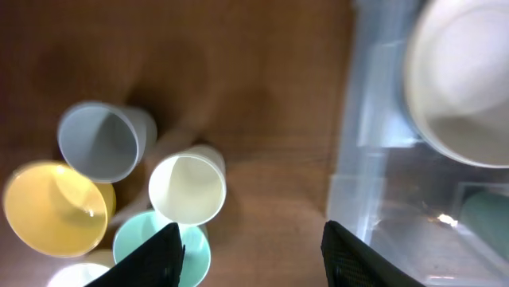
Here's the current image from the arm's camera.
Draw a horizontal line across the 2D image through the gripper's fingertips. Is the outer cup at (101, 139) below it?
No.
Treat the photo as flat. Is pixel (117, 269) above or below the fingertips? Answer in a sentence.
Pixel (117, 269) appears below the fingertips in the photo.
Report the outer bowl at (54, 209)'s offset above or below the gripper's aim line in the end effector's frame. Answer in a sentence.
Go 6.2 inches down.
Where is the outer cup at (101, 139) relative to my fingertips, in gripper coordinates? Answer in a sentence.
Go 6.9 inches left, 2.0 inches down and 7.6 inches forward.
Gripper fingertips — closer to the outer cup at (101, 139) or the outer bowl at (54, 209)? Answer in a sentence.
Pretty sure it's the outer cup.
